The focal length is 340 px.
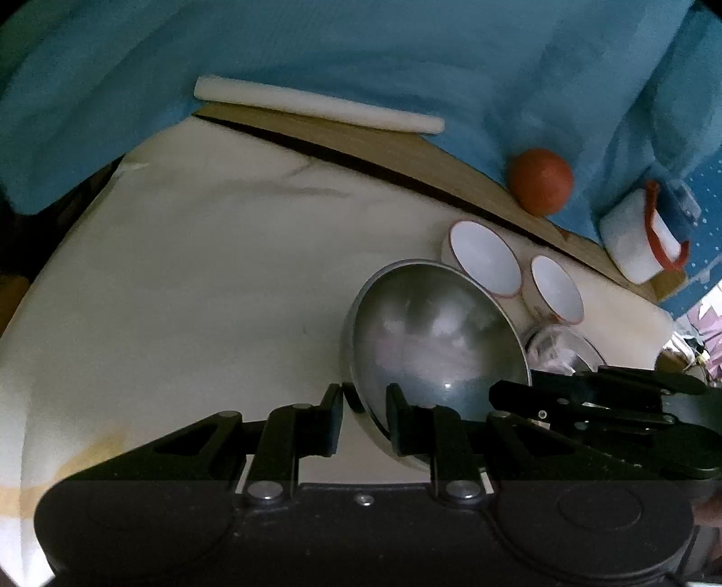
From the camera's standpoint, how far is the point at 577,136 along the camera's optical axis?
268 millimetres

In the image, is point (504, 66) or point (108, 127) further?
point (504, 66)

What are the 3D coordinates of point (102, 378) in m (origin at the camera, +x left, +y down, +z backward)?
(0.138, 0.034, -0.134)

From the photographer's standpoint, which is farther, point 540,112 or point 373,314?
point 540,112

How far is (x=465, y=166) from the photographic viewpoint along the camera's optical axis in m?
0.30

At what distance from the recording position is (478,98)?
0.28 m

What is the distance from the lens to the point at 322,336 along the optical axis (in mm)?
213

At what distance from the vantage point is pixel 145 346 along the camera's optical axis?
15.6cm

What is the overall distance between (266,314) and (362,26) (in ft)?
0.77

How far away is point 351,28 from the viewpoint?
19.6 cm

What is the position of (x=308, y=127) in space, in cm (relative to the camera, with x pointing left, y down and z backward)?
(4.6, -14.5, -23.4)

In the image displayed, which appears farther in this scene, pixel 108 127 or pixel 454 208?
pixel 454 208

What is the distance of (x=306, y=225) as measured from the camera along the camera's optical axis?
257 millimetres

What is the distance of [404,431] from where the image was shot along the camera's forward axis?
0.10m

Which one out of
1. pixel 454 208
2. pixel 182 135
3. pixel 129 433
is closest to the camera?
pixel 129 433

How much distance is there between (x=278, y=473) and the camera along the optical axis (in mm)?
66

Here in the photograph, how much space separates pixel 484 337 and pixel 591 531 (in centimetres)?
17.1

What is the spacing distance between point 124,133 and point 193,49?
0.240 feet

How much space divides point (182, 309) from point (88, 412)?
8.4cm

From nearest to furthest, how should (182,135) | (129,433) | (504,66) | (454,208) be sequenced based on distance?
1. (129,433)
2. (182,135)
3. (504,66)
4. (454,208)

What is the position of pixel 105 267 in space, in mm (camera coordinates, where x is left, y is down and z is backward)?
(160, -27, -159)

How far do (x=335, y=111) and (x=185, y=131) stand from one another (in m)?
0.12

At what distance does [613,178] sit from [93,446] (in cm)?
56.1
